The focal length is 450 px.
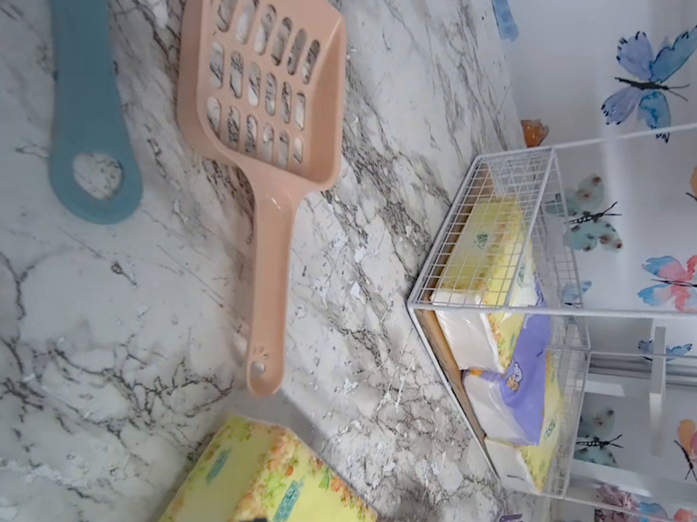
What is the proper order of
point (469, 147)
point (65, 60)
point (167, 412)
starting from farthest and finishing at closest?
point (469, 147), point (167, 412), point (65, 60)

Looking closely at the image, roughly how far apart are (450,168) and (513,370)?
18.4 centimetres

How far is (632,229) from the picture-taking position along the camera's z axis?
64.4 cm

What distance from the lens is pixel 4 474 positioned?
0.528 feet

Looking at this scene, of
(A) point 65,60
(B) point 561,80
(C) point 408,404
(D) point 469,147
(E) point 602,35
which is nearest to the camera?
(A) point 65,60

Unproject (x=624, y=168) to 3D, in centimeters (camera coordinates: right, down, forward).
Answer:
(38.9, -12.2, 58.9)

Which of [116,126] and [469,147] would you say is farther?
[469,147]

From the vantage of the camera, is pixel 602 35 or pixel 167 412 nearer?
pixel 167 412

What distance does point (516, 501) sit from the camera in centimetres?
56.4

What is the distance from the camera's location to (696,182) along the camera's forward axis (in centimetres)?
55.7

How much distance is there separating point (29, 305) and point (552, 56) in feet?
1.88

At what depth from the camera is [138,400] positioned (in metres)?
0.19

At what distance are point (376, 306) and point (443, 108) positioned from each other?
189 mm

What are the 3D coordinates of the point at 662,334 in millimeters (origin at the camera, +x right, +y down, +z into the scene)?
(545, 119, 700)

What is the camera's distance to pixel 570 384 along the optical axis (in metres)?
0.74

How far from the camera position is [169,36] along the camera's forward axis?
20.8 centimetres

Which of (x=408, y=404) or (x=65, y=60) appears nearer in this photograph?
(x=65, y=60)

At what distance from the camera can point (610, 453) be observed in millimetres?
787

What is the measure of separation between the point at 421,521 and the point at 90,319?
309 mm

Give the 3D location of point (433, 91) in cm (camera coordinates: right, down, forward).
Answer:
(7.7, -13.6, 38.8)

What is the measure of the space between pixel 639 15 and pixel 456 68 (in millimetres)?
237

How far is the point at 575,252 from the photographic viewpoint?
72.0 cm
